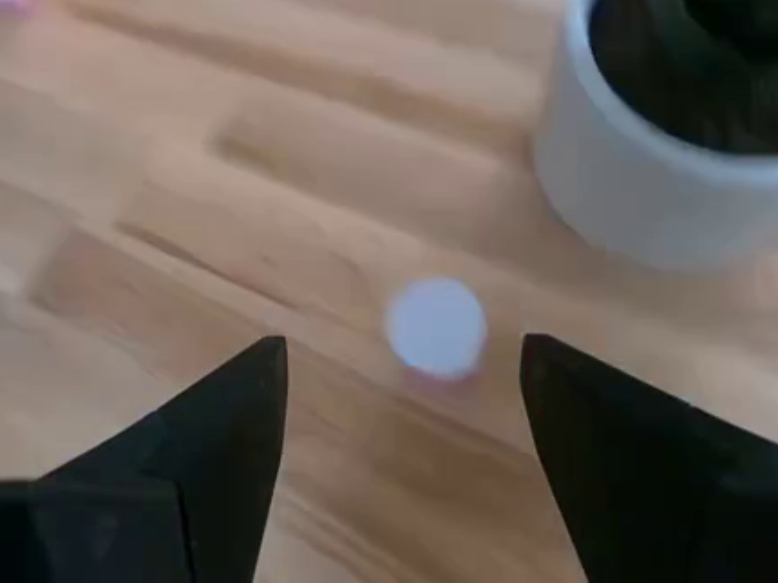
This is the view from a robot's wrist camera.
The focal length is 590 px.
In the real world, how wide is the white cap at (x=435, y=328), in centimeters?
Approx. 3.7 cm.
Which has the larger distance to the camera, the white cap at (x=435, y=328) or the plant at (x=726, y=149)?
The white cap.
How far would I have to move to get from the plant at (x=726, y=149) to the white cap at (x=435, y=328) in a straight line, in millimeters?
Approx. 110 mm.
